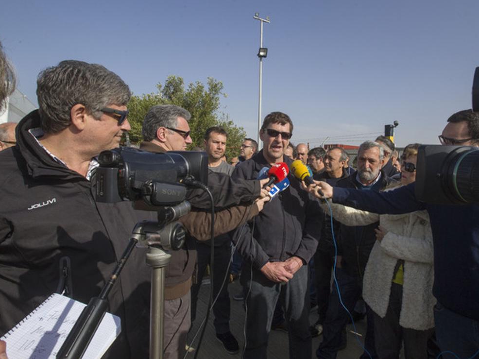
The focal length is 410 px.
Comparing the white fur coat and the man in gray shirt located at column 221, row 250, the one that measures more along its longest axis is the man in gray shirt.
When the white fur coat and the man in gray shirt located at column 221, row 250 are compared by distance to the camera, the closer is the white fur coat.
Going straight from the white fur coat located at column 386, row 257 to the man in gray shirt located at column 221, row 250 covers 1.48m.
